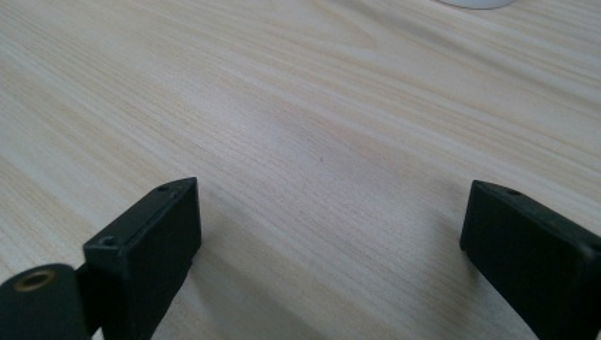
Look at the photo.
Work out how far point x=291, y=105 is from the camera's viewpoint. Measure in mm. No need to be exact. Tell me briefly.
Estimated at 127 millimetres.
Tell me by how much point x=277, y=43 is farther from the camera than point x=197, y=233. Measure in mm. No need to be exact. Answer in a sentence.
Depth difference is 47 millimetres.
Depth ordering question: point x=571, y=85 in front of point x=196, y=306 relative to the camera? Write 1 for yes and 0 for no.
0
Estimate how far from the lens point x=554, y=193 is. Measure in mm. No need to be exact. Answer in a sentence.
The camera is 109 millimetres from point x=554, y=193.
